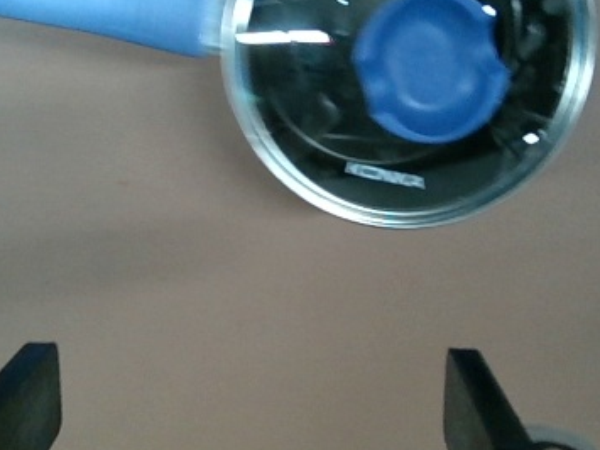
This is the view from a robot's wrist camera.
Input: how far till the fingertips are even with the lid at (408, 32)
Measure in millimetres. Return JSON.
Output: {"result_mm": 107}
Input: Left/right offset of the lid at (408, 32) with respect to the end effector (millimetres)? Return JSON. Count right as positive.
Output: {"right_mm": 56}
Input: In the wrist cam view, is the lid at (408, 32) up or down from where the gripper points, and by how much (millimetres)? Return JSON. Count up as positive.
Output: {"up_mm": 95}
